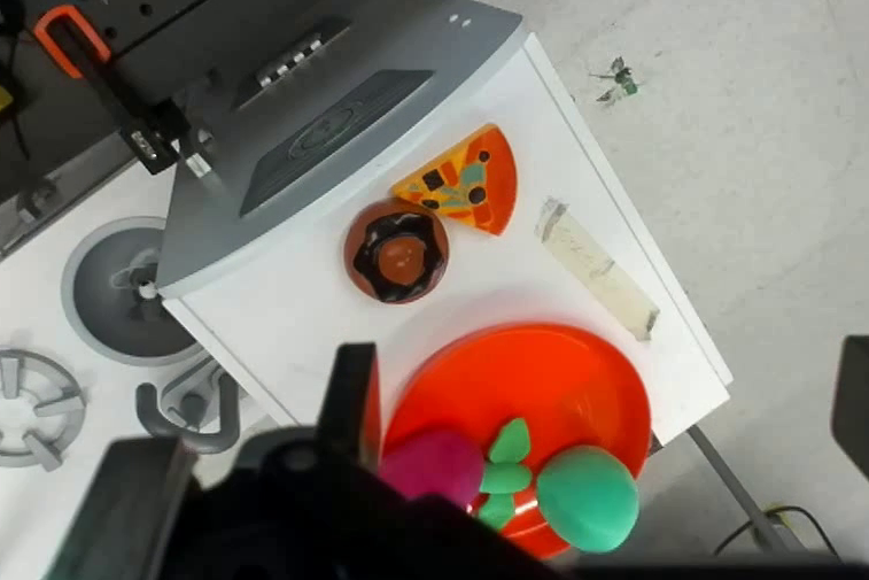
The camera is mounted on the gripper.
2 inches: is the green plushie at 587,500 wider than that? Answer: Yes.
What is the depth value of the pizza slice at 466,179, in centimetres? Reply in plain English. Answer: The pizza slice at 466,179 has a depth from the camera of 47.1 centimetres.
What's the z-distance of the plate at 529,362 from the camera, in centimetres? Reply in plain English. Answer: Along the camera's viewing axis, the plate at 529,362 is 54.0 centimetres out.
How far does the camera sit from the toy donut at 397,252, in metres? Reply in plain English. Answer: The camera sees the toy donut at 397,252 at a depth of 0.467 metres.
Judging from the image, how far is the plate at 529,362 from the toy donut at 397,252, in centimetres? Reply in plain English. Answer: The Euclidean distance from the plate at 529,362 to the toy donut at 397,252 measures 12.7 centimetres.
